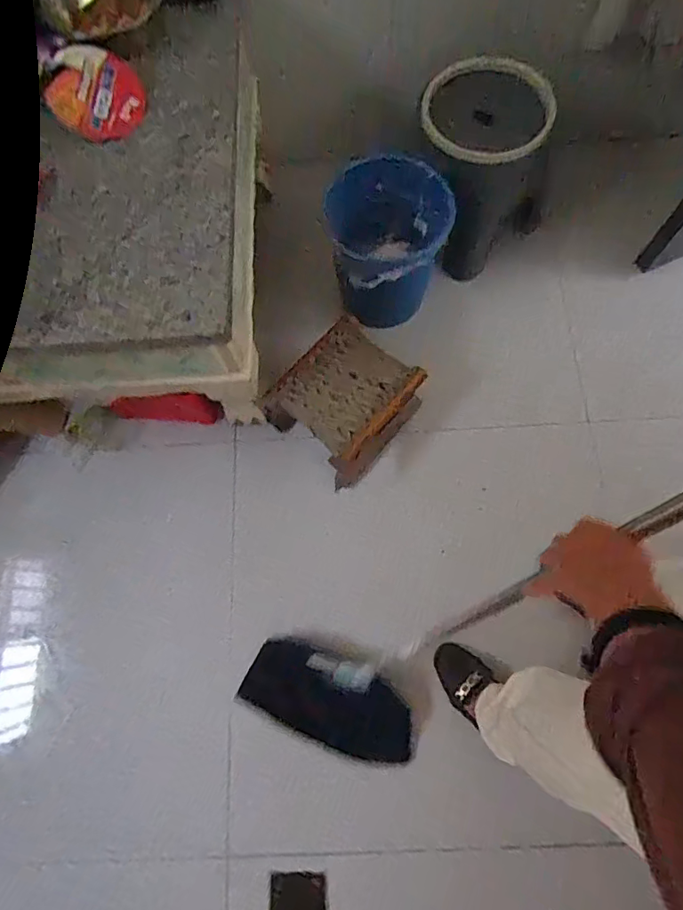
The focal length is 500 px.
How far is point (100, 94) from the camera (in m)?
0.772
